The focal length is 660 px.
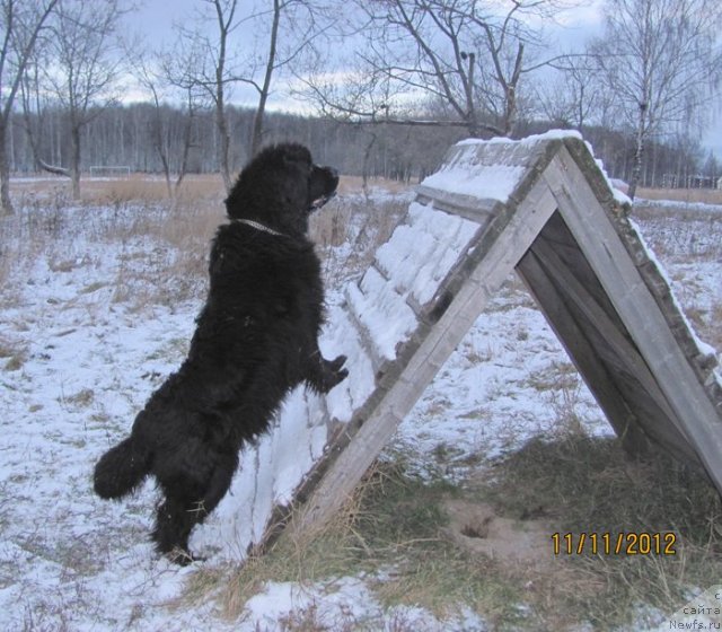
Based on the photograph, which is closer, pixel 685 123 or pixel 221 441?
pixel 221 441

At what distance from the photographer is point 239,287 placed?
2.86 m

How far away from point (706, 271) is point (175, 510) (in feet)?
28.2

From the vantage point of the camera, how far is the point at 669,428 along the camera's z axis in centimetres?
314

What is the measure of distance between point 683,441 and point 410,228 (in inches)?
71.6

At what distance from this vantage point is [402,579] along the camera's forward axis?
96.4 inches

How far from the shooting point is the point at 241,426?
2.76m

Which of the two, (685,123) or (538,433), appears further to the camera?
(685,123)

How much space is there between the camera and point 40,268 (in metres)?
9.05

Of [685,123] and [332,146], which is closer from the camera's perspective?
[685,123]

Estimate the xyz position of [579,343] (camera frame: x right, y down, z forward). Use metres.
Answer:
(1.19, 0.15, 3.62)

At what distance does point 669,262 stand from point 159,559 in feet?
30.4

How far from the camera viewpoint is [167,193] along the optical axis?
21062 mm

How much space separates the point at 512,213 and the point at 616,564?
4.65ft

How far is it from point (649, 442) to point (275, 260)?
7.27 ft

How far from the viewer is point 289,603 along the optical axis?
232 centimetres

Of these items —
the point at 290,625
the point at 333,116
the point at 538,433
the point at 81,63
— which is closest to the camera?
the point at 290,625

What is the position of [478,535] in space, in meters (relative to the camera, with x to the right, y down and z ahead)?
(0.53, 0.99, 2.98)

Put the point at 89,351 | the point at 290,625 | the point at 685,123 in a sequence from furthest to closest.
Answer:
the point at 685,123 → the point at 89,351 → the point at 290,625

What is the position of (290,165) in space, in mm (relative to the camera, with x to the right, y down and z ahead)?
(-345, -736, 3236)

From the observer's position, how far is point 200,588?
2.46 meters

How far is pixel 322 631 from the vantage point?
7.11 ft

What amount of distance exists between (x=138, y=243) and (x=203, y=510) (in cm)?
896
